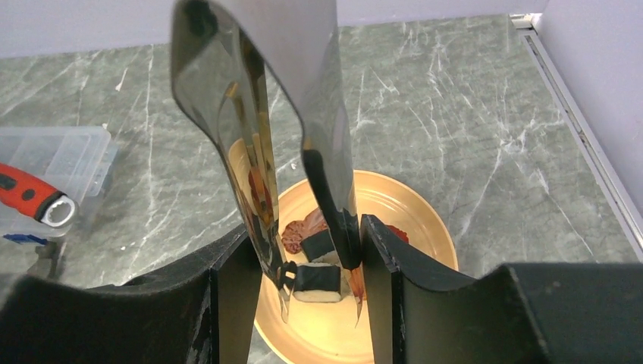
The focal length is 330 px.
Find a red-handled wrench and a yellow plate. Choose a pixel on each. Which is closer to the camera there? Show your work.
Red-handled wrench: at (27, 193), depth ≈ 32.7 cm
Yellow plate: at (320, 337), depth ≈ 29.7 cm
Compare the depths: 29.7 < 32.7
Answer: yellow plate
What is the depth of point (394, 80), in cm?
45.6
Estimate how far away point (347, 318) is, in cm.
30.3
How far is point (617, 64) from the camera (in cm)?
39.2
